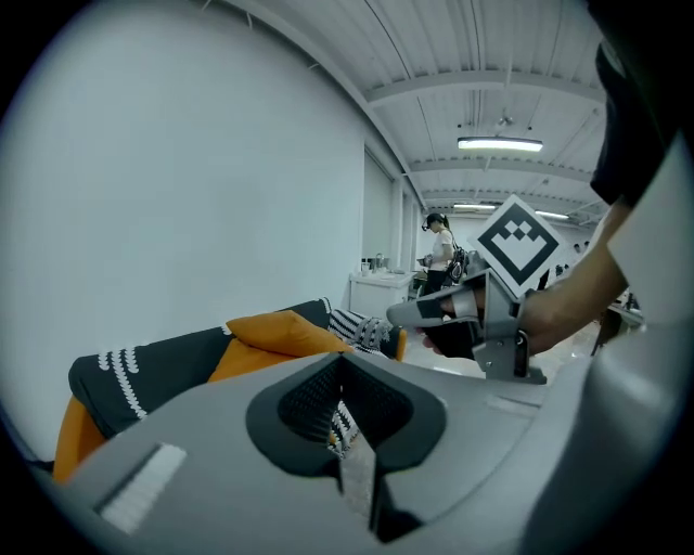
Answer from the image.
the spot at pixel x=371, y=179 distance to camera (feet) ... 7.3
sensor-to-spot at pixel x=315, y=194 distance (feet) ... 3.7
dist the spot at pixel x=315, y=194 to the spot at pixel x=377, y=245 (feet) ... 5.5
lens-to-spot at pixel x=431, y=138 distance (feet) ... 6.3
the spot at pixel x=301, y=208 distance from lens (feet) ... 3.4
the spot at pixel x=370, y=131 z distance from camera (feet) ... 5.8
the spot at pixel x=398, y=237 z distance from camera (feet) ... 10.2
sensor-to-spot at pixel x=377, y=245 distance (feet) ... 8.6
